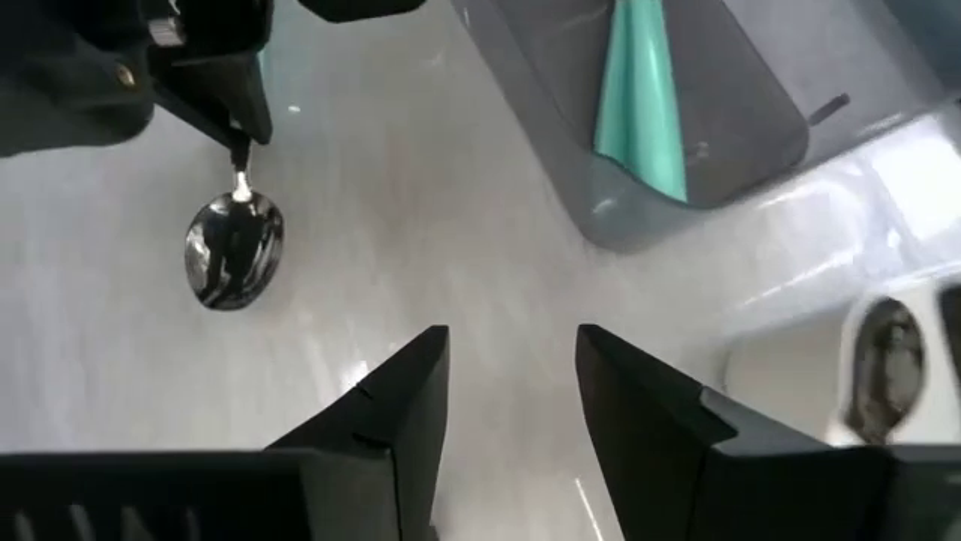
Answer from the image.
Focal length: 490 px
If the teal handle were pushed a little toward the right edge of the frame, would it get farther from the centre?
yes
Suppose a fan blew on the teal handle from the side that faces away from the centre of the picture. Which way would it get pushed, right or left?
left
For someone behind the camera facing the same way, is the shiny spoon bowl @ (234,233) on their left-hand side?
yes
